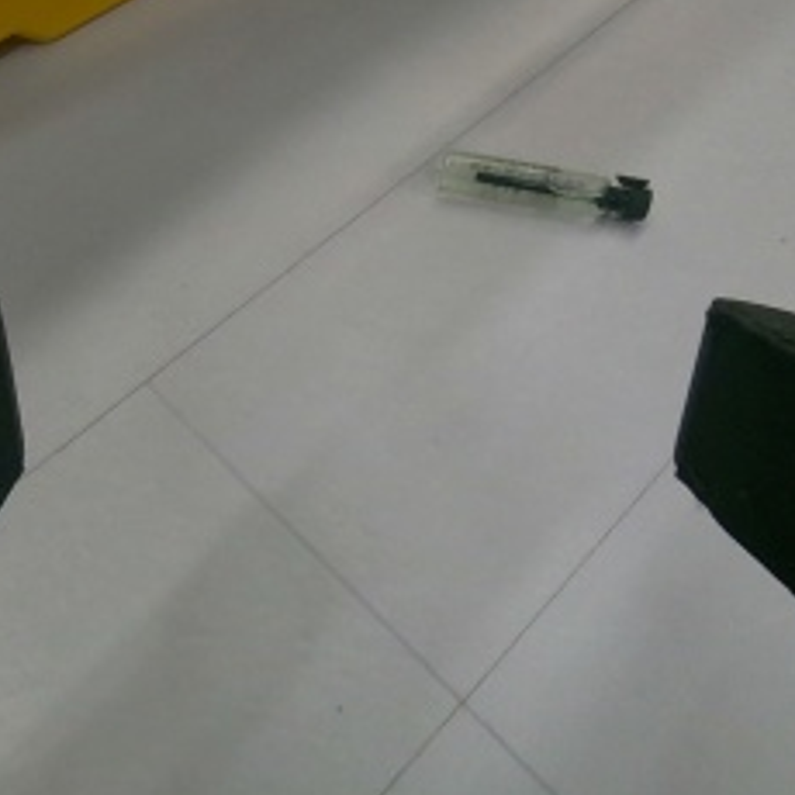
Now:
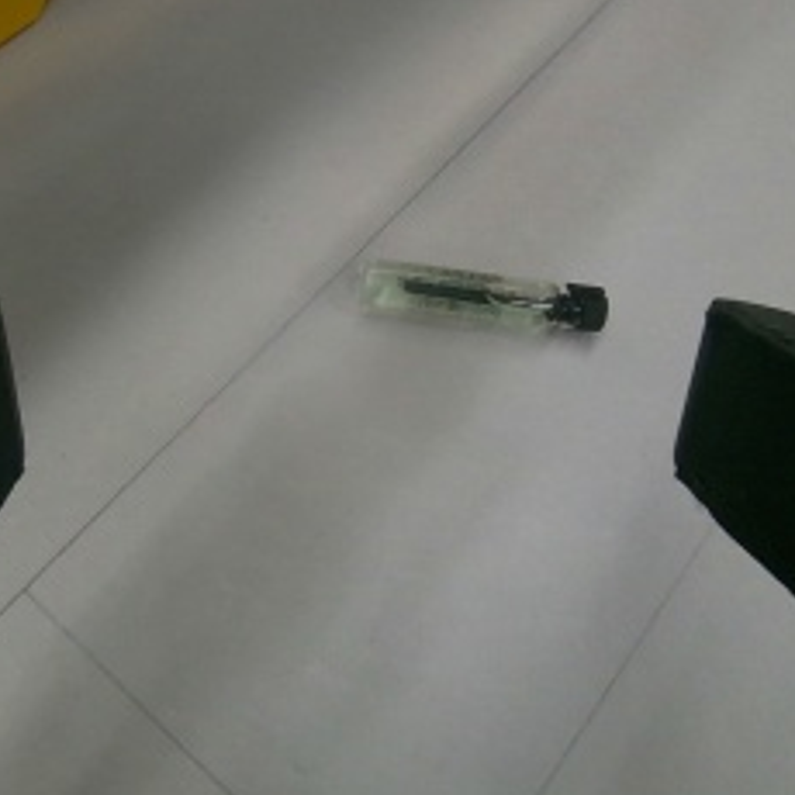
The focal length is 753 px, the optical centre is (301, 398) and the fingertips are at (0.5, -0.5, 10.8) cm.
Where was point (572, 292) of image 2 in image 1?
[621, 183]
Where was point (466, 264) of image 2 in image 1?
[531, 157]
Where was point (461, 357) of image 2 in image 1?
[521, 239]
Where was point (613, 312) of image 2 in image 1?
[656, 205]
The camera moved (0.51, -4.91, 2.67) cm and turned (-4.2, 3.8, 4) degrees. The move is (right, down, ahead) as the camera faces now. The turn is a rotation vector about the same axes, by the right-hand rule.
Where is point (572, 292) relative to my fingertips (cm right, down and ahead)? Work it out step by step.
Same point in image 1: (621, 183)
Lens distortion: small
With the camera's turn undone = (621, 183) rotated by (4.2, -3.8, -4) degrees = (553, 108)
Disparity in y = 108 - 292 = -184 px
Pixels from centre = 108 - 398 = -290 px
Depth = (focal length * move down - pixels from centre * move ahead) / disparity = (753 * (-4.91) - (-290) * 2.67) / (-184) = (-3697.23 - (-774.3)) / (-184) = -2922.93 / (-184) = 15.9 cm
Right of the camera = (x - centre x) * depth / focal length = (572 - 301) * 15.9 / 753 = 5.7 cm
Down from the camera = (y - centre y) * depth / focal length = (292 - 398) * 15.9 / 753 = -2.2 cm
From the fingertips = (right, down, depth) - fingertips = (5.7, -2.2, 15.9) - (0.5, -0.5, 10.8) = (5.2, -1.7, 5.1) cm
Between the fingers? no
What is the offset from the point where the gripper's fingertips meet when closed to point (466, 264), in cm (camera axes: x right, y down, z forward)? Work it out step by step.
Same point in image 1: (531, 157)
Lens distortion: small
With the camera's turn undone = (531, 157) rotated by (4.2, -3.8, -4) degrees = (464, 85)
Disparity in y = 85 - 264 = -179 px
Pixels from centre = 85 - 398 = -313 px
Depth = (focal length * move down - pixels from centre * move ahead) / disparity = (753 * (-4.91) - (-313) * 2.67) / (-179) = (-3697.23 - (-835.71)) / (-179) = -2861.52 / (-179) = 16.0 cm
Right of the camera = (x - centre x) * depth / focal length = (466 - 301) * 16.0 / 753 = 3.5 cm
Down from the camera = (y - centre y) * depth / focal length = (264 - 398) * 16.0 / 753 = -2.8 cm
From the fingertips = (right, down, depth) - fingertips = (3.5, -2.8, 16.0) - (0.5, -0.5, 10.8) = (3.0, -2.3, 5.2) cm
Between the fingers? no
